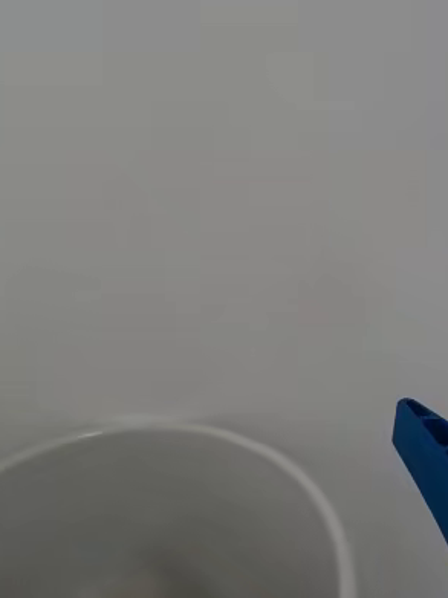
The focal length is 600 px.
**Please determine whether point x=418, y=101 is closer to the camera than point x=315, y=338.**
yes

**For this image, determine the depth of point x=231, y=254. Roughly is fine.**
30 cm

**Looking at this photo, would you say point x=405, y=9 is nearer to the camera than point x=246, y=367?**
yes

